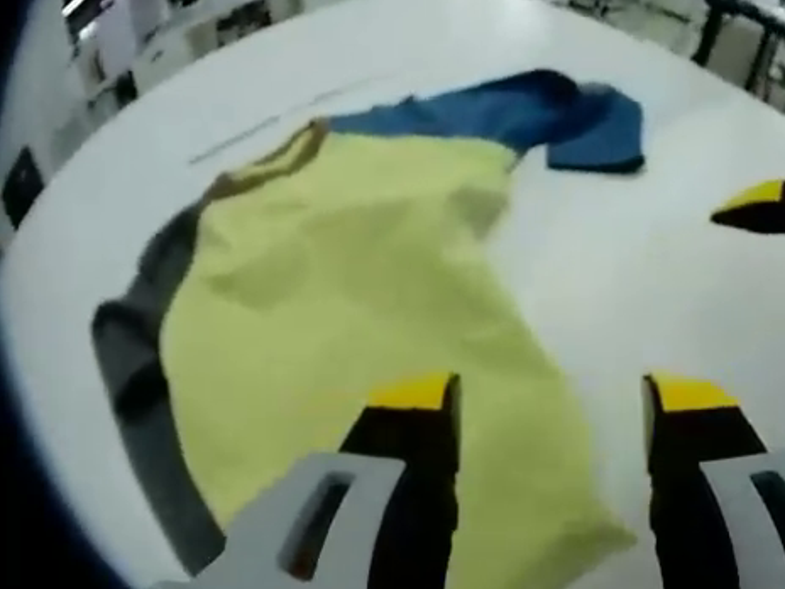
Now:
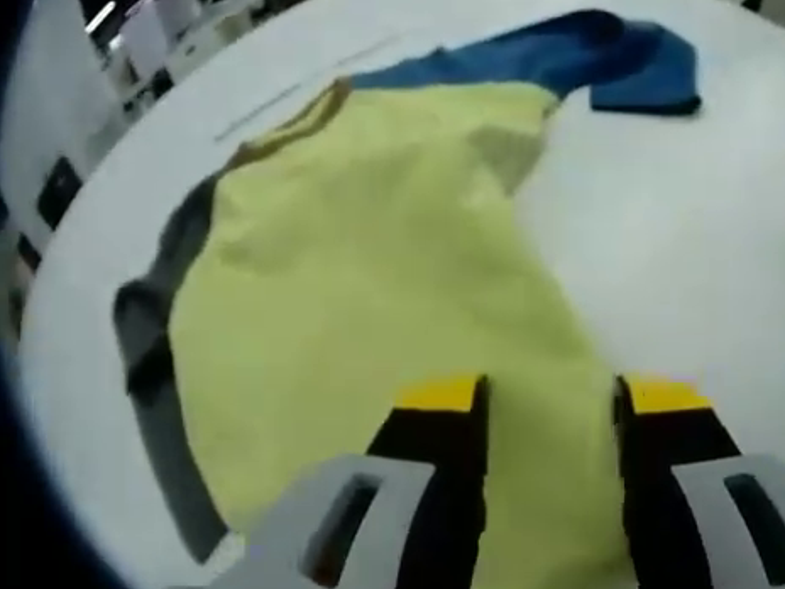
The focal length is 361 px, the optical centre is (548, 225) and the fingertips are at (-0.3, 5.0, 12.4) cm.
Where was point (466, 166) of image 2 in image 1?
[436, 216]
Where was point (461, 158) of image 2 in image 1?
[432, 208]
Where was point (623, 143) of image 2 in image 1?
[576, 199]
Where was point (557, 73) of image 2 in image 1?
[518, 131]
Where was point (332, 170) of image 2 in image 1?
[312, 211]
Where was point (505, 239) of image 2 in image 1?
[481, 285]
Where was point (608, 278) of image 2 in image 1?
[565, 317]
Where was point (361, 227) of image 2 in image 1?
[347, 268]
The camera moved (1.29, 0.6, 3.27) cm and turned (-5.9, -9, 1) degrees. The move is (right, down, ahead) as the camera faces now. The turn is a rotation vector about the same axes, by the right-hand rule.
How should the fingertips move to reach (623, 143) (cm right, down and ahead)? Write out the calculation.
Same point in image 1: (576, 199)
Lens distortion: too large to triangulate
Estimated depth ≈ 22.7 cm
Right of the camera ≈ 4.9 cm
Down from the camera ≈ -5.3 cm
Offset = (right, down, depth) − fingertips = (4.9, -5.3, 22.7) − (-0.3, 5.0, 12.4) = (5.2, -10.3, 10.3) cm
Between the fingers? no
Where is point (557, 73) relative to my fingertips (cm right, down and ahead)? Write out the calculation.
Same point in image 1: (518, 131)
Lens distortion: too large to triangulate
Estimated depth ≈ 26.5 cm
Right of the camera ≈ 0.7 cm
Down from the camera ≈ -11.9 cm
Offset = (right, down, depth) − fingertips = (0.7, -11.9, 26.5) − (-0.3, 5.0, 12.4) = (1.0, -16.9, 14.1) cm
Between the fingers? no
